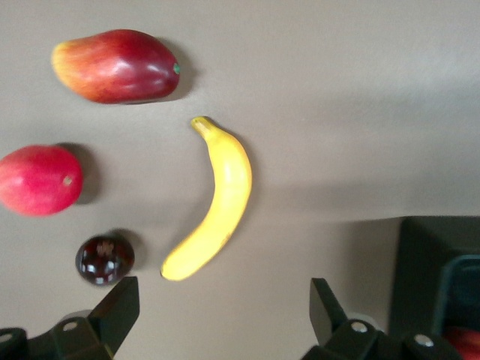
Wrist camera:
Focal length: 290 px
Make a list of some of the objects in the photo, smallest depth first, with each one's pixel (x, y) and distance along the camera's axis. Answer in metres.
red object: [117, 66]; 0.252 m
red object: [36, 180]; 0.281 m
yellow banana: [230, 163]; 0.289 m
dark purple fruit: [103, 259]; 0.316 m
black box: [463, 308]; 0.343 m

